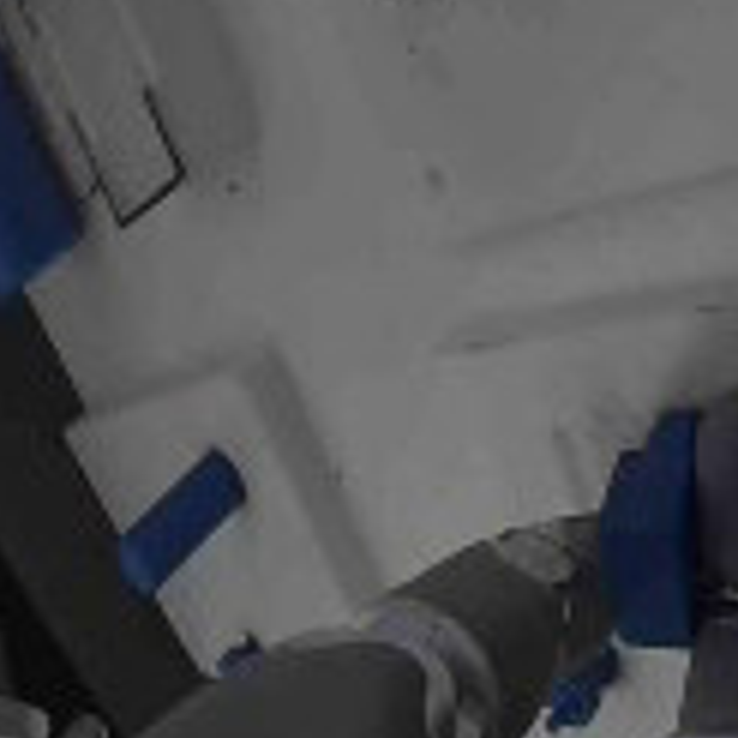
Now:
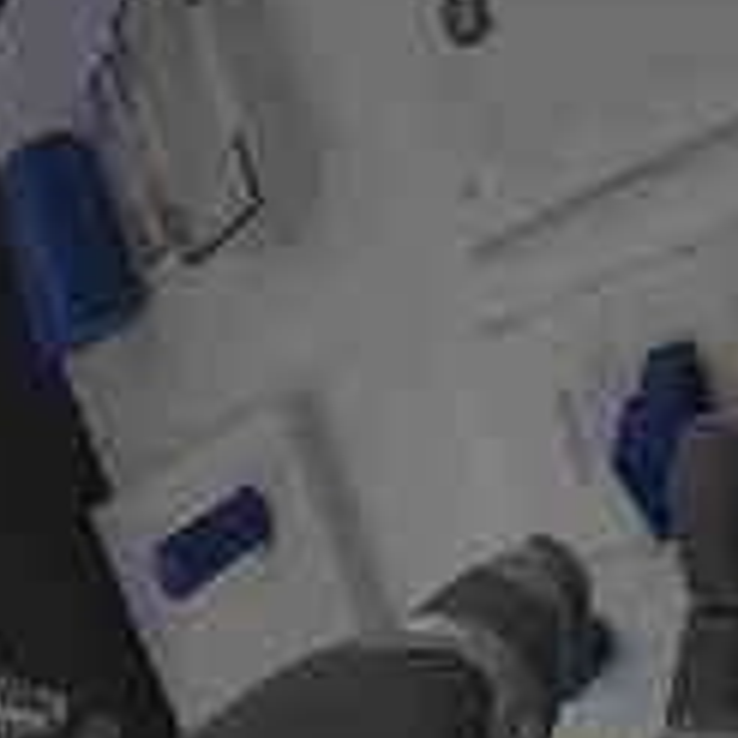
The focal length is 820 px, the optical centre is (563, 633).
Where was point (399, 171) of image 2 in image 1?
[351, 127]
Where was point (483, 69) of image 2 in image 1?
[442, 30]
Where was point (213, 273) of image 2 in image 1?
[148, 228]
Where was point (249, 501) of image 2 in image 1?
[220, 465]
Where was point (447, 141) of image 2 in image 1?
[403, 114]
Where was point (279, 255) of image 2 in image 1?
[223, 201]
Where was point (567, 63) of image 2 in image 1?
[556, 36]
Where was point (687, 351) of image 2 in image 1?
[713, 425]
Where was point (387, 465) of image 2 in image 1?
[365, 442]
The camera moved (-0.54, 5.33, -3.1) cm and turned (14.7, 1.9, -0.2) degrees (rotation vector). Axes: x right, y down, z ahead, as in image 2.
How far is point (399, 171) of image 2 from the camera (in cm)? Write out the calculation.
In image 1: (351, 127)
Lens distortion: too large to triangulate
Depth by eye ~ 19.3 cm
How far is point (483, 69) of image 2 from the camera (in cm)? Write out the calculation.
In image 1: (442, 30)
Lens distortion: too large to triangulate
Depth by eye ~ 16.2 cm
